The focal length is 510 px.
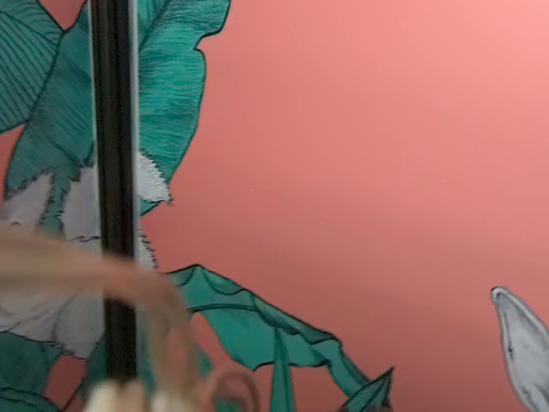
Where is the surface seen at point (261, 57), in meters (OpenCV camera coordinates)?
(-0.011, -0.138, 0.499)

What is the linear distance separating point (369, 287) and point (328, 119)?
0.150 meters

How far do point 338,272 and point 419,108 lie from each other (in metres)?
0.171

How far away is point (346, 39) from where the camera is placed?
0.434 meters

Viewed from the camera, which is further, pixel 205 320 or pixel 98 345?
pixel 98 345

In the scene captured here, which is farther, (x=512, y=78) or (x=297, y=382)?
(x=297, y=382)

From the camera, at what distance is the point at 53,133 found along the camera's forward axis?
1.964 ft

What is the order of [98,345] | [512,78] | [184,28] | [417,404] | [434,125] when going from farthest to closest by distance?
[98,345], [184,28], [417,404], [434,125], [512,78]

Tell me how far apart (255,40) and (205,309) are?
29.8 centimetres

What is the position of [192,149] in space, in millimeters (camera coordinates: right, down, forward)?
(-87, -61, 587)

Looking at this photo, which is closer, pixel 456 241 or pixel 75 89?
pixel 456 241

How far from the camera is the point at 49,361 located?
67.4cm

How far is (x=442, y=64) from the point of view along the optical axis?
15.14 inches

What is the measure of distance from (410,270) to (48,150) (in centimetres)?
41.2

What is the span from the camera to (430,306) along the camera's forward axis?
44.0cm

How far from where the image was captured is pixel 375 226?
0.458m

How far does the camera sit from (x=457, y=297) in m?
0.421

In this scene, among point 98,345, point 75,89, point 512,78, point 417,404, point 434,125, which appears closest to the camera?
point 512,78

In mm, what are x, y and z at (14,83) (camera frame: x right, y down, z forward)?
(-258, -119, 552)

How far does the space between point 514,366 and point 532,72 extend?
8.65 inches

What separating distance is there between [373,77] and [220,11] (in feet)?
0.616

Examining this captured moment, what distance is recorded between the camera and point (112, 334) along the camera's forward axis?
0.718 m

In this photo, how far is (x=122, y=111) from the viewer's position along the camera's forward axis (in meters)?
0.626
